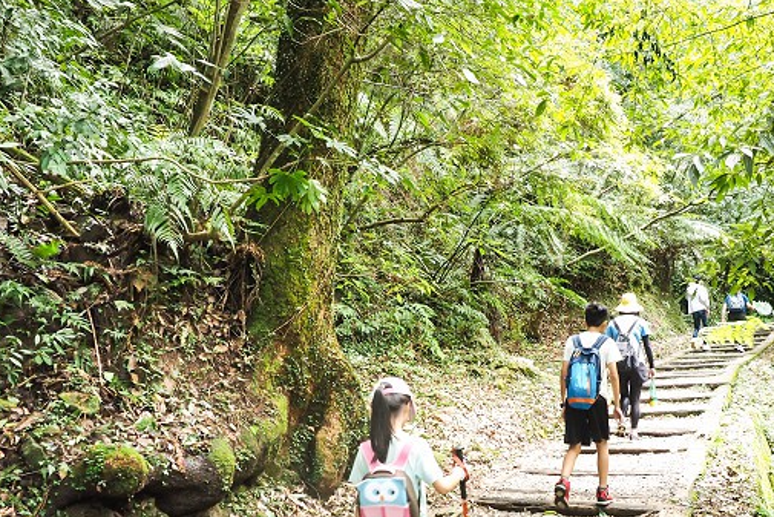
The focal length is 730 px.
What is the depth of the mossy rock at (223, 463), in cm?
519.9
